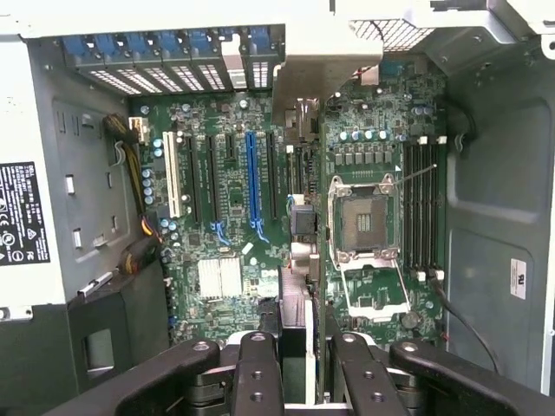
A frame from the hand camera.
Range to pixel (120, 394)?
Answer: Approx. 7.7 cm
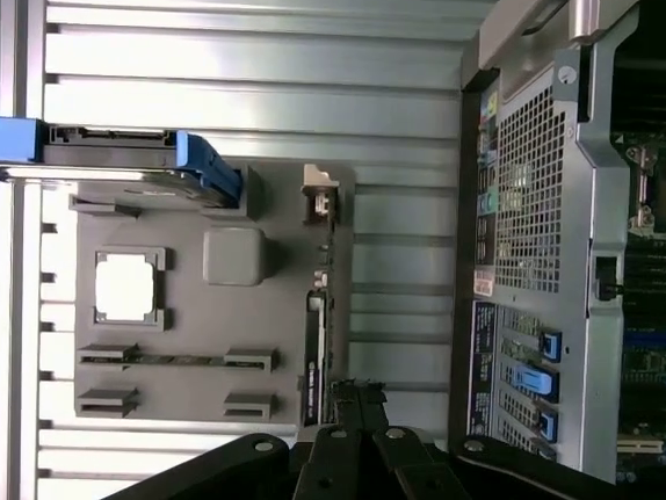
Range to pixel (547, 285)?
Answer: Approx. 24.0 cm
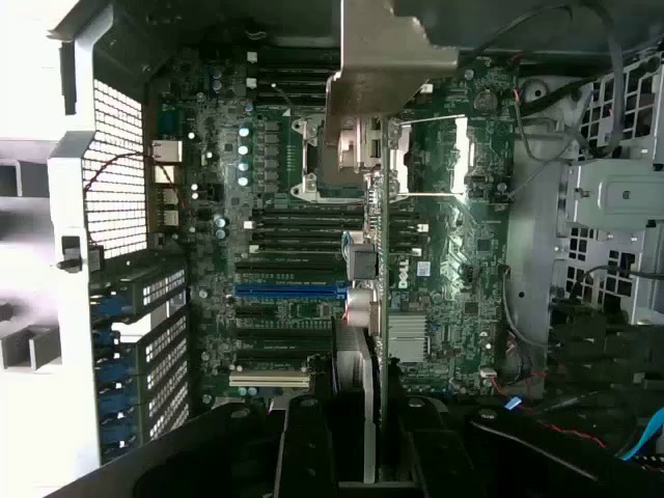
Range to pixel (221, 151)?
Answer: Approx. 35.0 cm
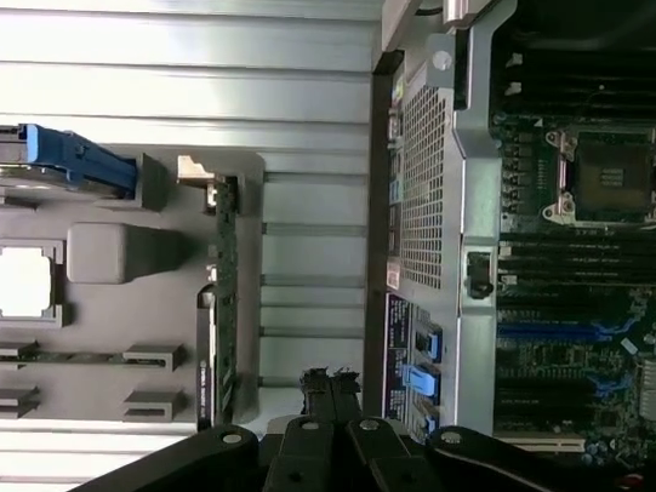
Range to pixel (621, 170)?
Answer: Approx. 36.1 cm
